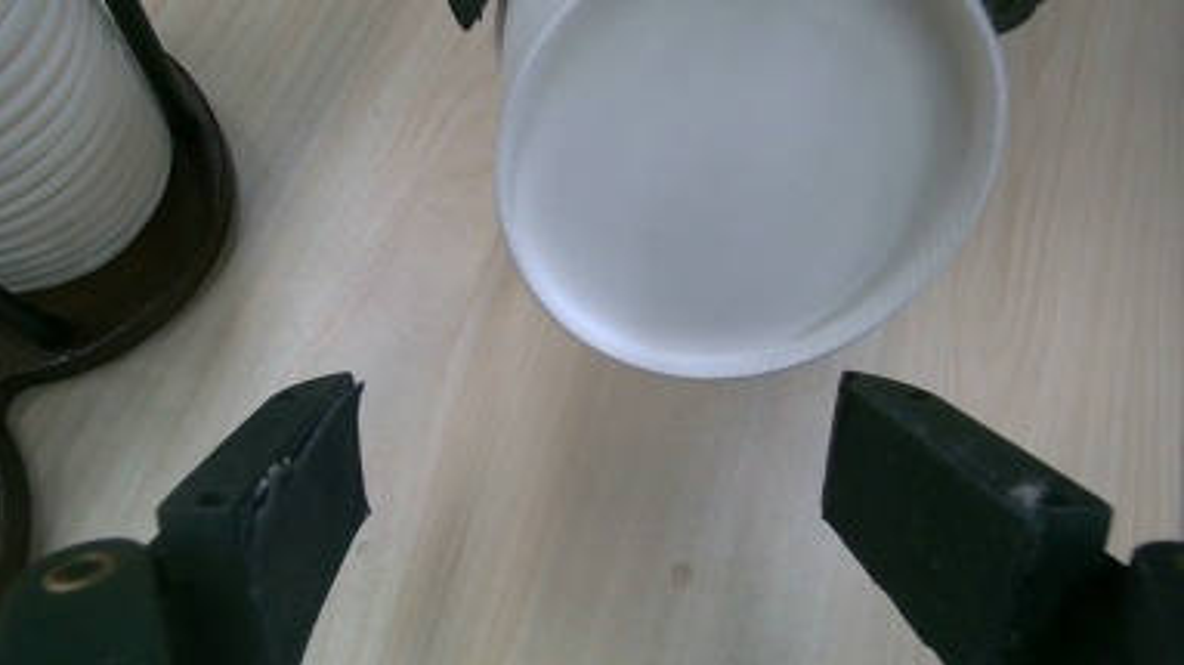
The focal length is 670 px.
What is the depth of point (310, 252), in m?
0.189
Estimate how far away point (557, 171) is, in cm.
8.0
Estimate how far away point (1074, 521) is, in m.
0.062
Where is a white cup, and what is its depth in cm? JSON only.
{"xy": [749, 146], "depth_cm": 7.9}
